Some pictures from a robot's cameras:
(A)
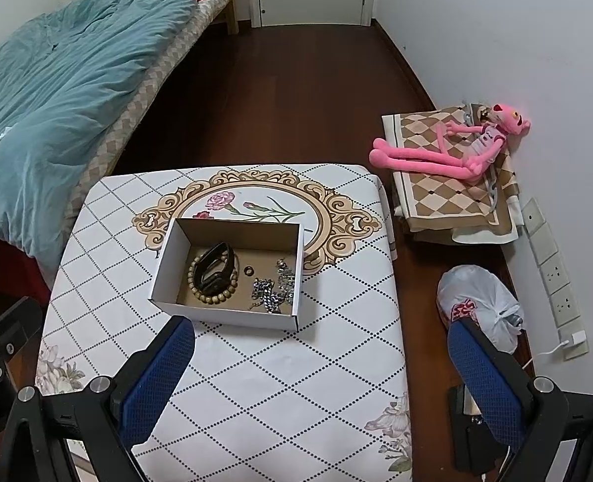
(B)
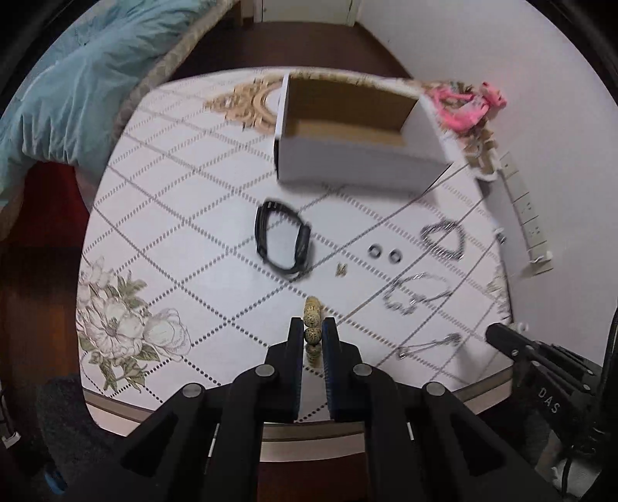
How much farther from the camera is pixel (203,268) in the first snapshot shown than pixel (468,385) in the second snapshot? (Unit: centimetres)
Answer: 18.5 cm
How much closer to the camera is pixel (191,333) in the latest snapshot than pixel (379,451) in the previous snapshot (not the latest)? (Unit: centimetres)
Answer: 7.9 cm
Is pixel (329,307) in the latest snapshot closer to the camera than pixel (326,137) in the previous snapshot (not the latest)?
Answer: yes
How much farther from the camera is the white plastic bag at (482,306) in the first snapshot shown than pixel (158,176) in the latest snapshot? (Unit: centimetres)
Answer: 38.5 cm
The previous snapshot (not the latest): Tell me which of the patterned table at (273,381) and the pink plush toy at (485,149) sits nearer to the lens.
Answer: the patterned table
